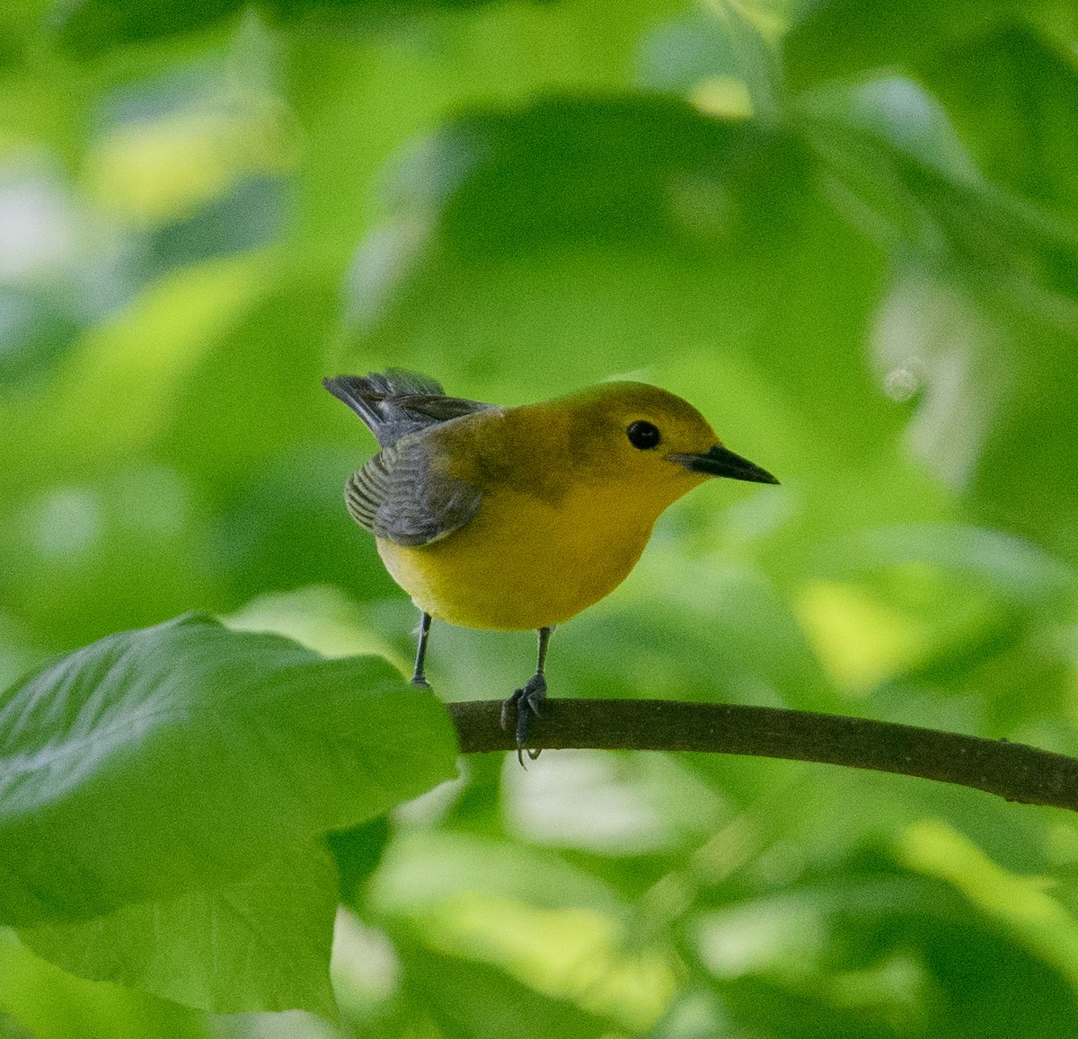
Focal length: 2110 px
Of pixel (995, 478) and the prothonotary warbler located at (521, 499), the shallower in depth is pixel (995, 478).
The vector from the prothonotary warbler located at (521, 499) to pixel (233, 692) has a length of 15.5 cm.
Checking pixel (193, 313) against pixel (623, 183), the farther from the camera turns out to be pixel (193, 313).
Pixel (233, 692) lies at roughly 28.2 cm from the camera.
